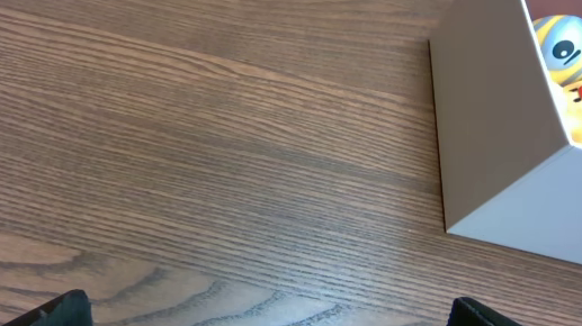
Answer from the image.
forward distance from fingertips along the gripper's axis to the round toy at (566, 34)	21 cm
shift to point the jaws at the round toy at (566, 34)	21 cm to the right, 5 cm up
